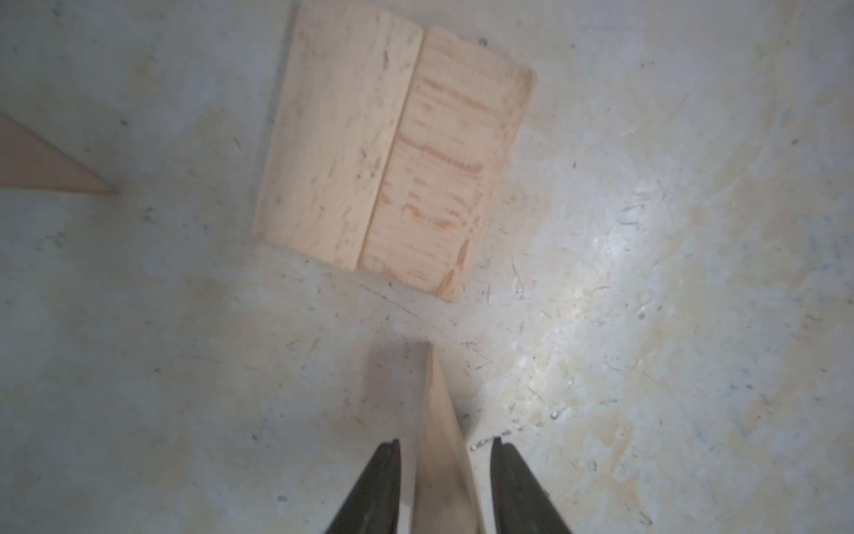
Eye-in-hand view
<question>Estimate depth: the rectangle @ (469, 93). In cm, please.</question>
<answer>7.3 centimeters.</answer>
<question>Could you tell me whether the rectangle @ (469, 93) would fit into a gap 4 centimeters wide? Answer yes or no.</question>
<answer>Yes.</answer>
